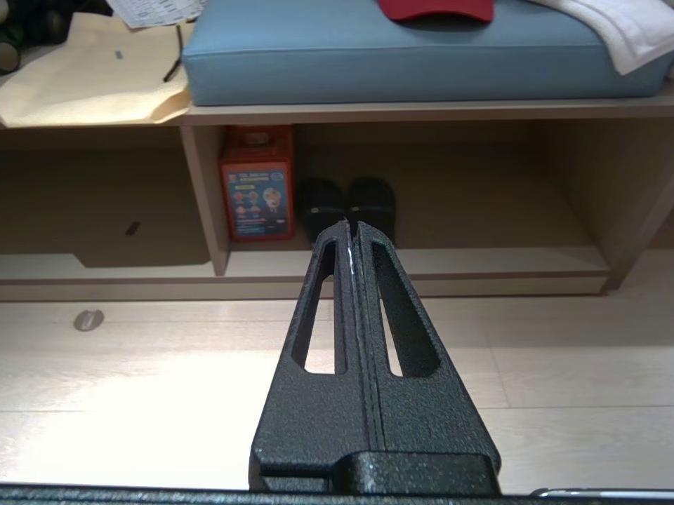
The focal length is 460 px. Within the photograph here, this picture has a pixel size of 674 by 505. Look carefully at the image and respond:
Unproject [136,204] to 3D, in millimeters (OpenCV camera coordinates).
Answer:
(-482, -116, 1072)

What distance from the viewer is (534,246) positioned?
3.249 feet

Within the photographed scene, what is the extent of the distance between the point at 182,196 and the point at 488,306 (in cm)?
74.6

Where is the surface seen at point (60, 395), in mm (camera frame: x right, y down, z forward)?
(-499, 260, 790)

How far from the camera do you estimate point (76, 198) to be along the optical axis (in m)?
1.09

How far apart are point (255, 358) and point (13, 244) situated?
0.61 m

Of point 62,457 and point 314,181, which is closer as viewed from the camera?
point 62,457

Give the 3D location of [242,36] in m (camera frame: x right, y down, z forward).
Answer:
(-0.136, -0.311, 0.653)

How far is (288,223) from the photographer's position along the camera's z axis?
956 mm

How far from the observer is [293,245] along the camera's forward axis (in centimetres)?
97.5

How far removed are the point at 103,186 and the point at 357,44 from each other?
78.9cm

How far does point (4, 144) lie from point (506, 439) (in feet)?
4.70

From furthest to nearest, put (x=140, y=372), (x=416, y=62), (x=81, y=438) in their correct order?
(x=140, y=372)
(x=81, y=438)
(x=416, y=62)

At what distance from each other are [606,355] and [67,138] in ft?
4.52

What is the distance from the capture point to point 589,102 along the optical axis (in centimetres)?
70.4

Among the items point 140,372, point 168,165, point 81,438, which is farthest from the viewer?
point 168,165

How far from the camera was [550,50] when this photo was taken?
66.3 cm

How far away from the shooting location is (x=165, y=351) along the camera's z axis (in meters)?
0.87

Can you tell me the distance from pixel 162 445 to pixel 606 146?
3.327ft

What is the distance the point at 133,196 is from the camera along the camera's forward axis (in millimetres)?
1094

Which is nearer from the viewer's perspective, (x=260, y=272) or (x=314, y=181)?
(x=260, y=272)

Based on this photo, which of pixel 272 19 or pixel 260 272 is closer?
pixel 272 19

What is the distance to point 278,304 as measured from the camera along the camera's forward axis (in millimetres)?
956
